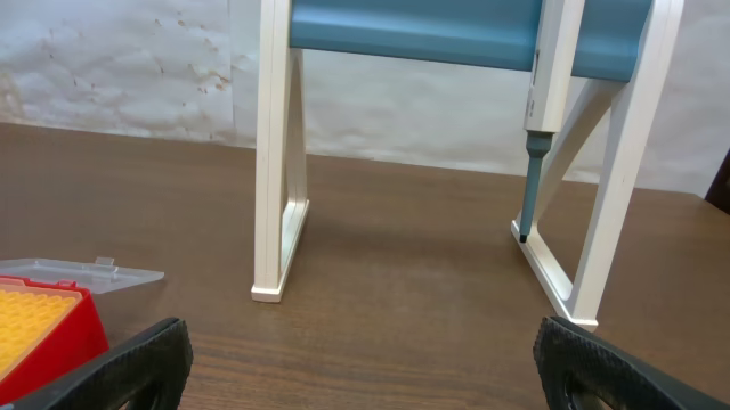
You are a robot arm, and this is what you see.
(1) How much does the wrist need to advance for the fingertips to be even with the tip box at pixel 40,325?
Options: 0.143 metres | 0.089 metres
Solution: 0.089 metres
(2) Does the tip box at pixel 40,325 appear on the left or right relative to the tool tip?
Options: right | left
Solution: left
